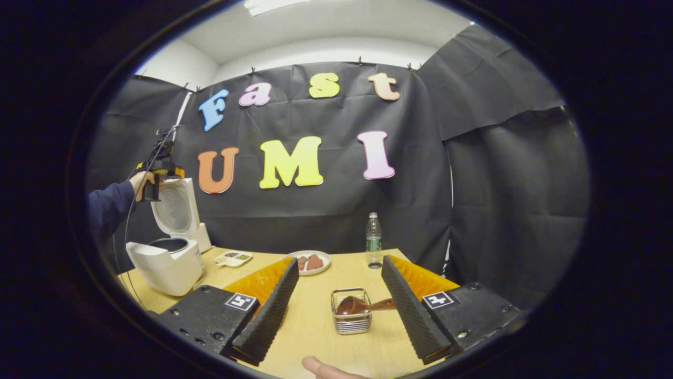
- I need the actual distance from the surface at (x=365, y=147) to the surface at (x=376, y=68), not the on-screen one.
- around 74.1 cm
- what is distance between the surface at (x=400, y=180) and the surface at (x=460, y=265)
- around 68.4 cm
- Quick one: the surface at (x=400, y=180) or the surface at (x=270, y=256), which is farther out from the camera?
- the surface at (x=400, y=180)
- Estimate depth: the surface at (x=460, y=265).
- around 70.2 cm
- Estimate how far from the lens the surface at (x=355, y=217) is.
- around 83.4 cm
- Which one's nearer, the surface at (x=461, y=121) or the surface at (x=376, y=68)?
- the surface at (x=461, y=121)
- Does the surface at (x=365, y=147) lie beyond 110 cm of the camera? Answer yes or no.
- no
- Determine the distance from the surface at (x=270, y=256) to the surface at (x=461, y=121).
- around 123.1 cm
